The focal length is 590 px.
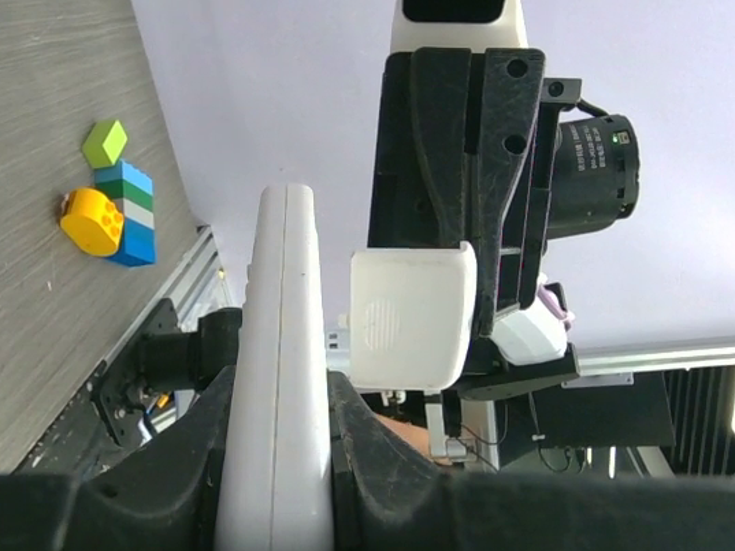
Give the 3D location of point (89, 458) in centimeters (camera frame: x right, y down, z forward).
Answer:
(-25.2, 16.7, 50.2)

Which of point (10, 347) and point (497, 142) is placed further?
point (10, 347)

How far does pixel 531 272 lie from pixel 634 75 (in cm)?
63.3

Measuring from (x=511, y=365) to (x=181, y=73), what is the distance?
1.814 ft

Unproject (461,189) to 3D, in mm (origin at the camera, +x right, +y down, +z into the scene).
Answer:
(31, -29, 209)

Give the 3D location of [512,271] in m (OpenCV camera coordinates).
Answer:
(0.056, -0.001, 0.244)

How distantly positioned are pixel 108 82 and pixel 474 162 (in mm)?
554

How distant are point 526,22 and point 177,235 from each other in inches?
20.08

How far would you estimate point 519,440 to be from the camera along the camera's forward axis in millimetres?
1094

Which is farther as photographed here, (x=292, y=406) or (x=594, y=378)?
(x=594, y=378)

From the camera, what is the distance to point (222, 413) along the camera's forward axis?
101 millimetres

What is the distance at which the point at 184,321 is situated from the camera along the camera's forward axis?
74.2 centimetres

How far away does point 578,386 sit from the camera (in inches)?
43.06

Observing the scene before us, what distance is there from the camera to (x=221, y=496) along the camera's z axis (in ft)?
0.259

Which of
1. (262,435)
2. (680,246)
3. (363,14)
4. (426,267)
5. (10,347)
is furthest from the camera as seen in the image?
(680,246)

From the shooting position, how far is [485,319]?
7.34 inches

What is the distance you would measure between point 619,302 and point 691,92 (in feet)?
0.969

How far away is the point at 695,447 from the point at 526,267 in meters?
4.809

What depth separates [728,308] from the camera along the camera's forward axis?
35.86 inches

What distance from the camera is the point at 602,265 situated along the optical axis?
0.889 metres

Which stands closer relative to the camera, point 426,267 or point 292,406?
point 292,406

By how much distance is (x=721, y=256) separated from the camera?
876 millimetres

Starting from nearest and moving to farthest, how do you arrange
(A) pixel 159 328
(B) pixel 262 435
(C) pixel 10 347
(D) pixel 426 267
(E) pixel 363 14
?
(B) pixel 262 435, (D) pixel 426 267, (C) pixel 10 347, (A) pixel 159 328, (E) pixel 363 14
